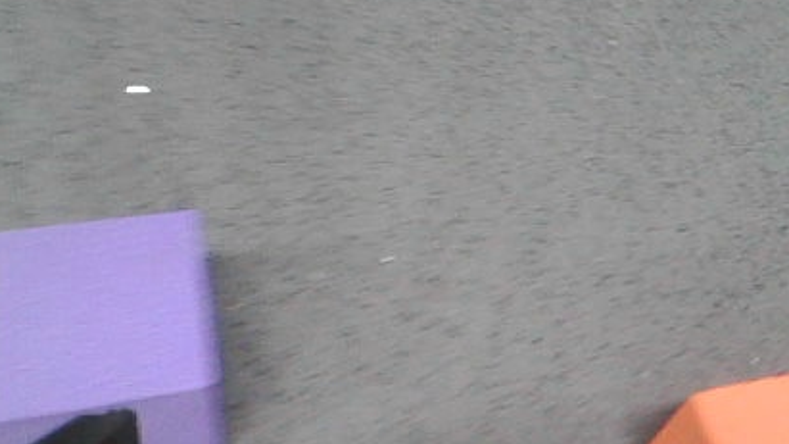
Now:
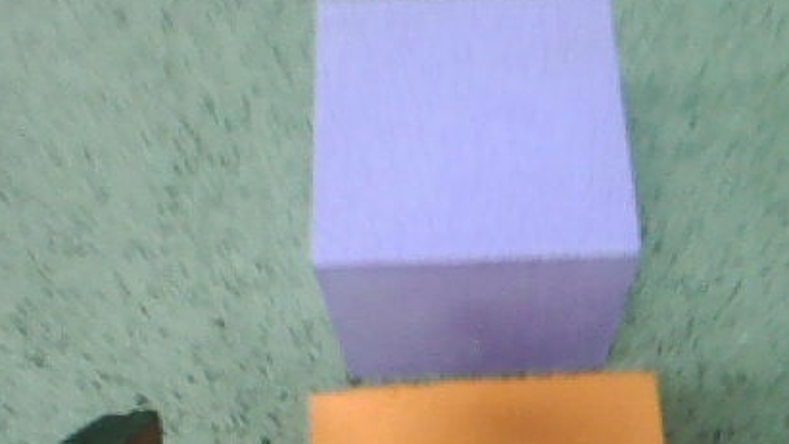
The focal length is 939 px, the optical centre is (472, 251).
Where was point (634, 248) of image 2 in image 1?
[216, 380]
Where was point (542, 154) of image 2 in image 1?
[145, 324]
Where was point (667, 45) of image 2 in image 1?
[269, 226]
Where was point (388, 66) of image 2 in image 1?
[35, 275]
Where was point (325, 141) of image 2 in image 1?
out of view
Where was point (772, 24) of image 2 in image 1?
[343, 205]
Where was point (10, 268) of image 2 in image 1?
out of view
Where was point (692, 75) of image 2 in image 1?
[287, 247]
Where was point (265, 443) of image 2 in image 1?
out of view
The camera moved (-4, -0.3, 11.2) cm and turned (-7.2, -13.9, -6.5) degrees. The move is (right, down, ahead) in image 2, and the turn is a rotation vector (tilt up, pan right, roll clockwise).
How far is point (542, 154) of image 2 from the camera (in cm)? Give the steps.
In image 1: (145, 324)
Lens distortion: small
Without the rotation = (145, 324) rotated by (7.2, 13.9, 6.5) degrees = (385, 182)
Shift in x = 385 − 542 = -157 px
Pixels from centre = 385 − 472 = -87 px
Depth = (focal length × move right − pixels from centre × move ahead) ÷ shift = (939 × (-4) − (-87) × 11.2) ÷ (-157) = (-3756 − (-974.4)) ÷ (-157) = -2781.6 ÷ (-157) = 17.7 cm
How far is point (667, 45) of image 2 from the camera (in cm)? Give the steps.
In image 1: (269, 226)
Lens distortion: small
Without the rotation = (269, 226) rotated by (7.2, 13.9, 6.5) degrees = (509, 99)
Shift in x = 509 − 667 = -158 px
Pixels from centre = 509 − 472 = 37 px
Depth = (focal length × move right − pixels from centre × move ahead) ÷ shift = (939 × (-4) − 37 × 11.2) ÷ (-158) = (-3756 − 414.4) ÷ (-158) = -4170.4 ÷ (-158) = 26.4 cm
